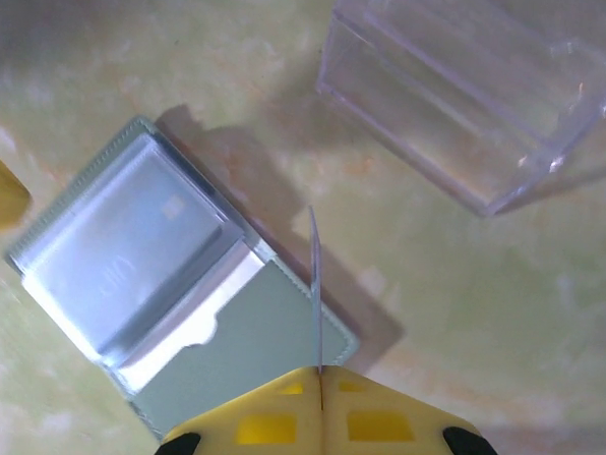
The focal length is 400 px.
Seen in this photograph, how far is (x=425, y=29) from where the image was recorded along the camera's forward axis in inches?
7.60

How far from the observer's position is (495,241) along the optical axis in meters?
0.182

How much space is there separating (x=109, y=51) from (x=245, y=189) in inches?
4.27

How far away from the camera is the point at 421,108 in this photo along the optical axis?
19.1 centimetres

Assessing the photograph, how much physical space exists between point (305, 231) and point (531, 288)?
0.356 ft

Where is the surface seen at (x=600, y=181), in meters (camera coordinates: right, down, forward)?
(0.137, -0.021, 0.177)

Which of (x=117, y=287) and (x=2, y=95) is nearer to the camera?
(x=117, y=287)

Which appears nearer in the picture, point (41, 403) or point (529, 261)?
point (529, 261)

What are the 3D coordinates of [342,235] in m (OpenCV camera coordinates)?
(0.019, 0.004, 0.192)

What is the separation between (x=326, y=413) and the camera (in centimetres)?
6.8

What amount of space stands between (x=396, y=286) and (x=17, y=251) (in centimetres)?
19.5

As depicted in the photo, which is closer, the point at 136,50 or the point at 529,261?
the point at 529,261

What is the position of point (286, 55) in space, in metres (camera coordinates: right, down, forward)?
(-0.008, -0.087, 0.202)

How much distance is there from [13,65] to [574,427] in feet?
1.109

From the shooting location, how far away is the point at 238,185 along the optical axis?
0.200m

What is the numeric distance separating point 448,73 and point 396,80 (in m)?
0.026

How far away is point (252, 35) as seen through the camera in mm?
205

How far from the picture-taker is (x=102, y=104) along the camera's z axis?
21.4cm

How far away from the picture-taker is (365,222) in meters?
0.191

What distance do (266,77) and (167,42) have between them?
59mm

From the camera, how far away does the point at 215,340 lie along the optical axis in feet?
0.619
